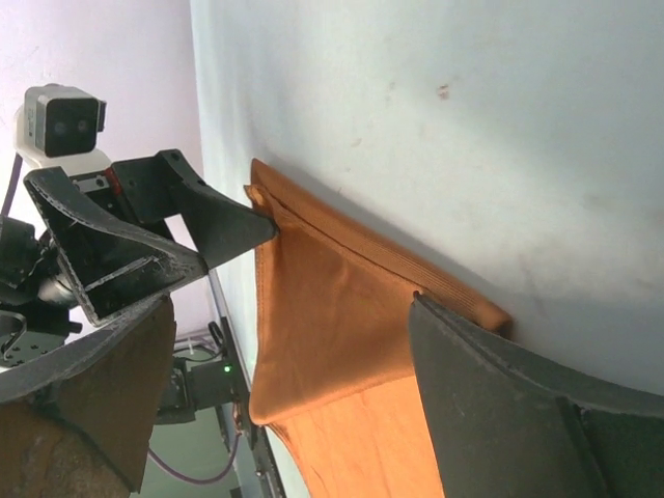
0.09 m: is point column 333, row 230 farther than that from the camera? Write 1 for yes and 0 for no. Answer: 1
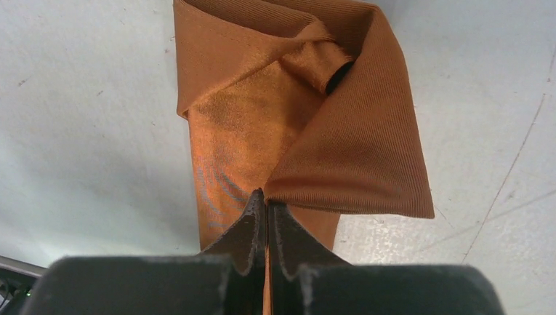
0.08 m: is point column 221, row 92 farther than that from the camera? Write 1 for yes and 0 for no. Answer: 1
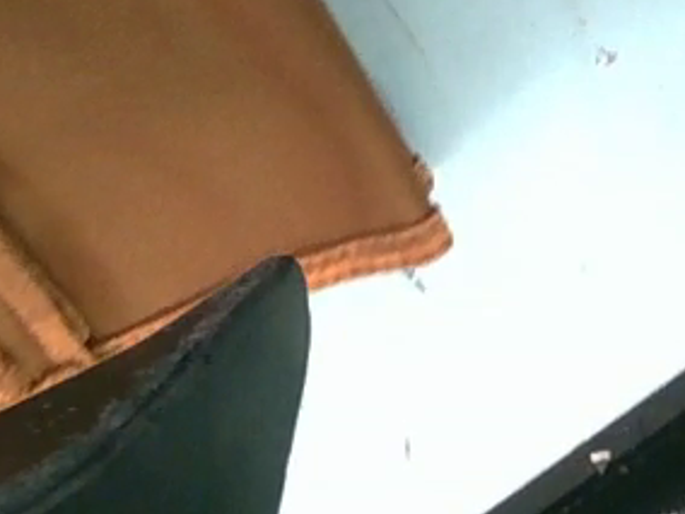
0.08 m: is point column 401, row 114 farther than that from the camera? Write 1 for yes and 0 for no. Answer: 1
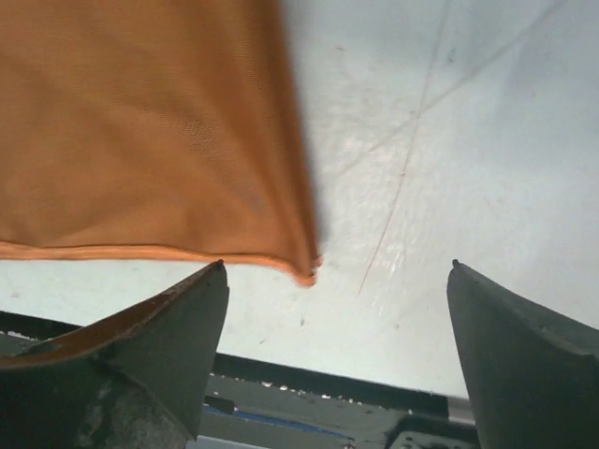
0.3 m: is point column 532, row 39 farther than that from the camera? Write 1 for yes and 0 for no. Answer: 0
